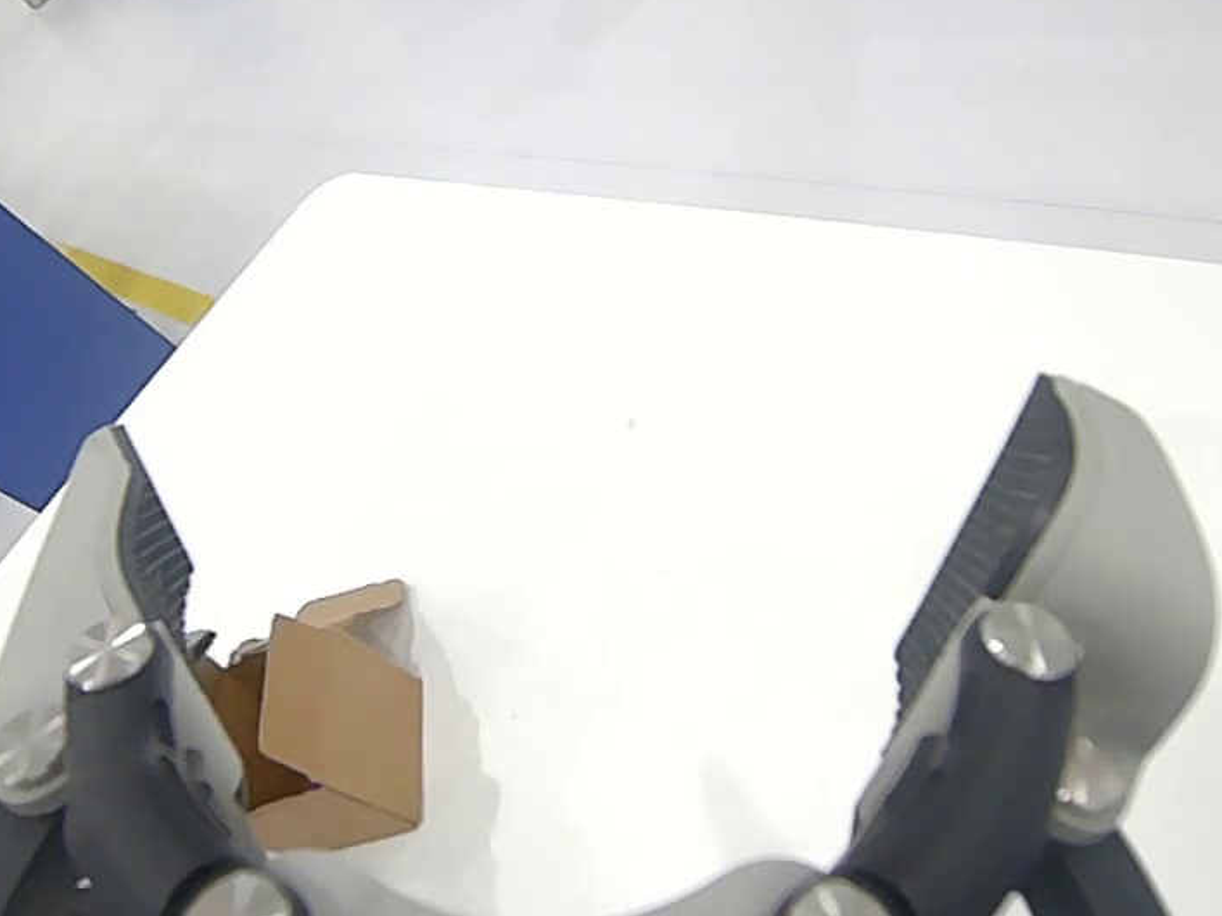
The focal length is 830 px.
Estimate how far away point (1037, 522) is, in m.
0.082
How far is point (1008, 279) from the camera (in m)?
0.479
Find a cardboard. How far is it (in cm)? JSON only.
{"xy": [317, 706], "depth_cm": 40.4}
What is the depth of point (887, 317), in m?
0.498
